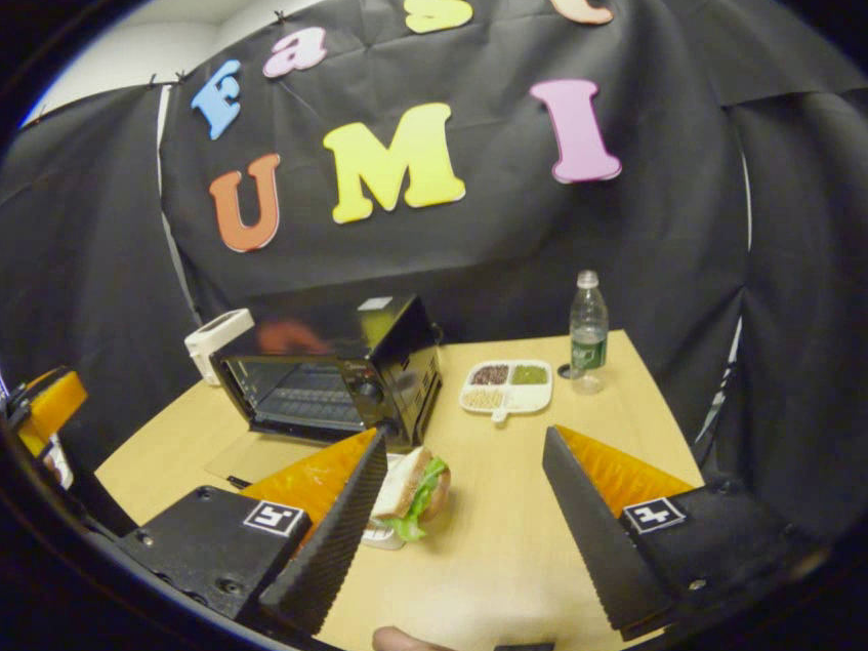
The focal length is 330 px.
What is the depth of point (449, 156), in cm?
72.8
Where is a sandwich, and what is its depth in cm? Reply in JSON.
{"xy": [409, 494], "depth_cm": 25.6}
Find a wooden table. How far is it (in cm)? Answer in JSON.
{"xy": [508, 543], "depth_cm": 27.6}
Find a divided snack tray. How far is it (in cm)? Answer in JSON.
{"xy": [507, 385], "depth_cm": 59.4}
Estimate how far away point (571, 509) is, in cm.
9.6
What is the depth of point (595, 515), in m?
0.074
